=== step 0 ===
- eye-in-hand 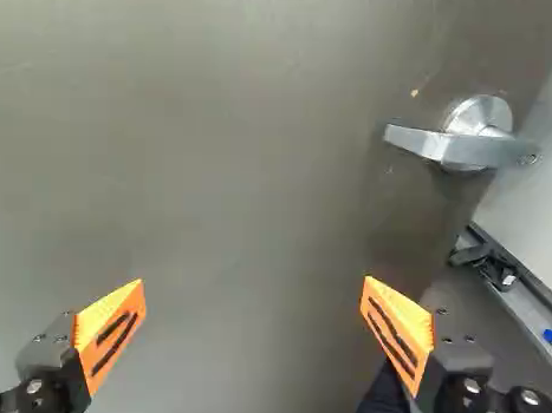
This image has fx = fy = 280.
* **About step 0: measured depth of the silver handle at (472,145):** 0.274 m
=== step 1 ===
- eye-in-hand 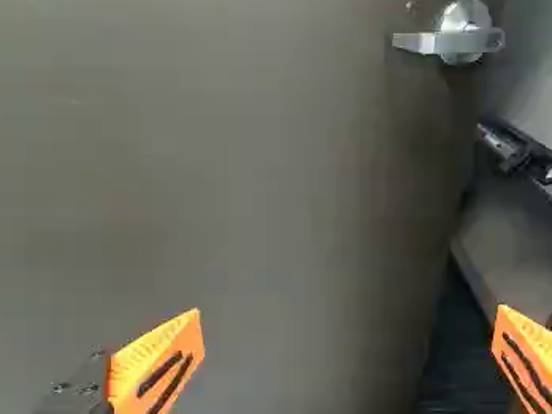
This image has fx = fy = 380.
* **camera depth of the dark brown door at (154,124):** 0.466 m
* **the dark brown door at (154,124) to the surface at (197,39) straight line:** 0.105 m
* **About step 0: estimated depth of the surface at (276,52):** 0.248 m
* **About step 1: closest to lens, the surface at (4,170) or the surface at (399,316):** The surface at (4,170)
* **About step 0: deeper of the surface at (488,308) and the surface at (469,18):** The surface at (488,308)
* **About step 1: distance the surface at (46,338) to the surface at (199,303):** 0.193 m
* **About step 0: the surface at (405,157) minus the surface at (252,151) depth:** 0.052 m
